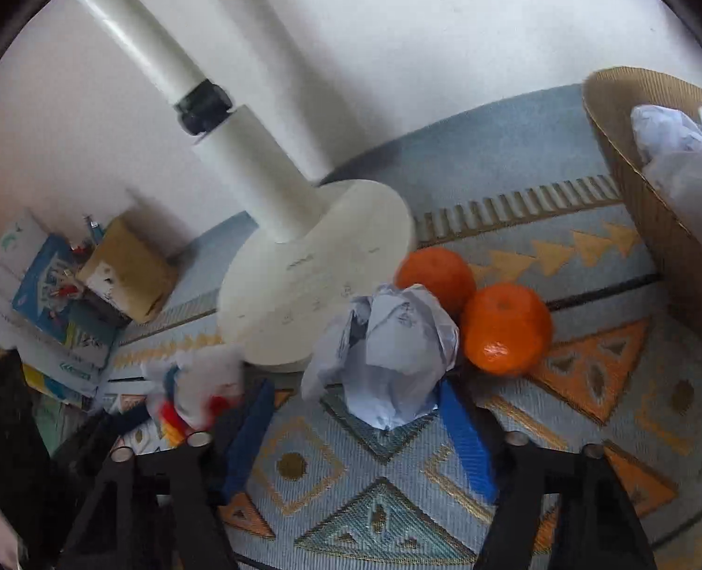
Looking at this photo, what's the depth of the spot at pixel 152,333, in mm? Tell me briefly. The spot at pixel 152,333 lies at roughly 290 mm from the camera.
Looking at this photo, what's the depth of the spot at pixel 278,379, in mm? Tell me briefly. The spot at pixel 278,379 lies at roughly 164 mm from the camera.
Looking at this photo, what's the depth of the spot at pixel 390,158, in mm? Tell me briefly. The spot at pixel 390,158 lies at roughly 229 mm from the camera.
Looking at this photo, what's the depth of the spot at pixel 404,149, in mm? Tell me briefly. The spot at pixel 404,149 lies at roughly 224 mm from the camera.
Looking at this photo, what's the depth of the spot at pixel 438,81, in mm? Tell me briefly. The spot at pixel 438,81 lies at roughly 178 mm from the camera.
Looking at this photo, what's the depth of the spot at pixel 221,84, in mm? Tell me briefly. The spot at pixel 221,84 lies at roughly 180 mm from the camera.
